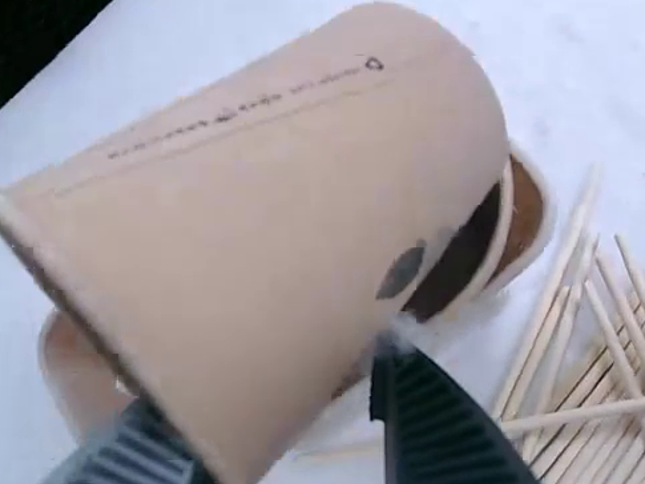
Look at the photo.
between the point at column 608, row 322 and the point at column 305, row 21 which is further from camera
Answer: the point at column 305, row 21
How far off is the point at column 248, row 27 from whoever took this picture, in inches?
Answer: 12.8 inches
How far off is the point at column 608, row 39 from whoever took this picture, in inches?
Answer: 11.7 inches
